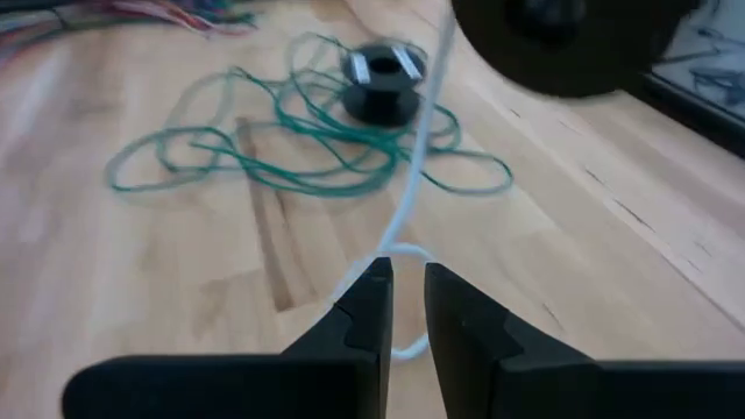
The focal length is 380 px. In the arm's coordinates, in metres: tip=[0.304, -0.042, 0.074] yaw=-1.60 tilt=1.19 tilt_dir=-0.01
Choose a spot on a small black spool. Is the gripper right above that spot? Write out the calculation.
Small black spool: pixel (381, 68)
Where the gripper would land: (405, 392)
Gap right in the image: about -0.008 m
Gap up in the image: about 0.240 m
Image right, in the arm's axes = (cos(yaw), sin(yaw)) = (cos(-1.60), sin(-1.60)) = (-0.029, -1.000)
Image up, in the arm's axes = (-sin(yaw), cos(yaw)) = (1.000, -0.029)
Move = gap right * image right + gap up * image up = -0.008 * (-0.029, -1.000) + 0.240 * (1.000, -0.029) = (0.240, 0.001) m
Goal = tip + move = (0.304, -0.042) + (0.240, 0.001) = (0.544, -0.041) m
Distance to move = sqrt(0.240^2 + 0.001^2) = 0.240 m
Lined up (within 0.02 m)? 0.240 >= 0.02, so no
